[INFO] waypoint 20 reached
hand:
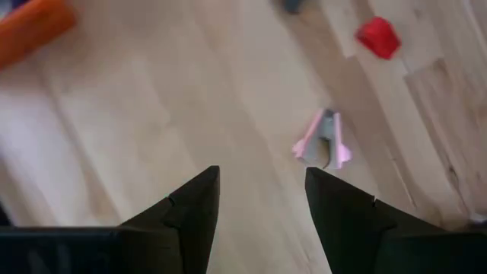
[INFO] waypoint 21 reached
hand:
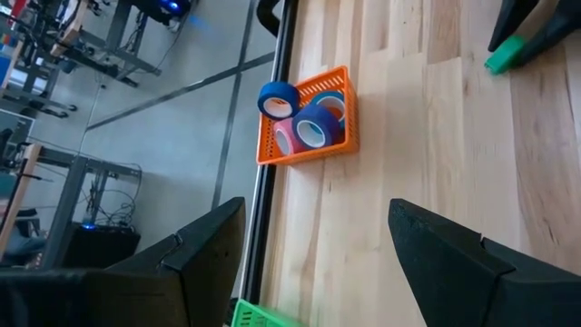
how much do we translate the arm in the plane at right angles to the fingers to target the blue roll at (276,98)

left by 34 millimeters / up by 2 millimeters

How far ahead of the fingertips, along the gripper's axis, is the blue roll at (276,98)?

approximately 331 millimeters

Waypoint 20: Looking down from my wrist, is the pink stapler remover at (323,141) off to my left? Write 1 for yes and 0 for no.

0

